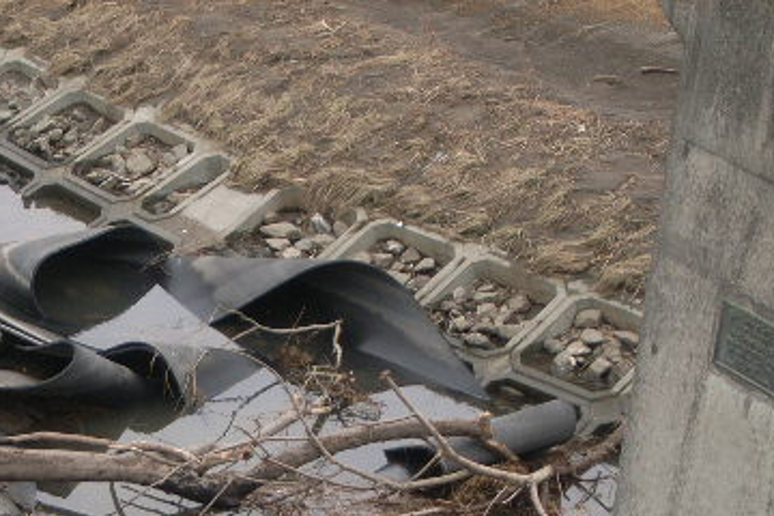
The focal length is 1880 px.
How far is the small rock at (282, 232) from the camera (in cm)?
1395.3
